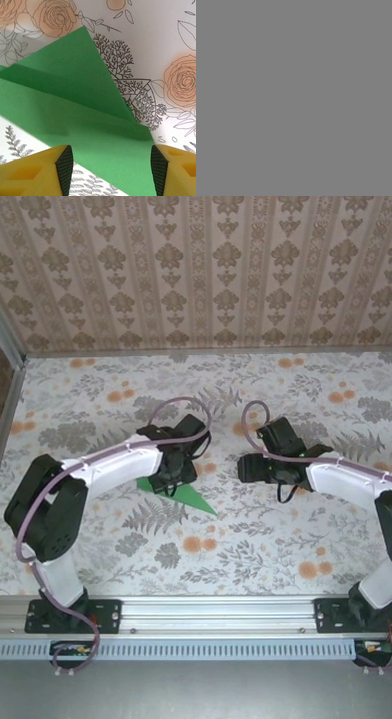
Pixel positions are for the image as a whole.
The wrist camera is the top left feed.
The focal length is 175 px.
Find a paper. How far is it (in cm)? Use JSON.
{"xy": [76, 93], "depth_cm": 12.7}
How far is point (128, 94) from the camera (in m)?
0.13
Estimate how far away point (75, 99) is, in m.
0.13
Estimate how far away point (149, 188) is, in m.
0.14
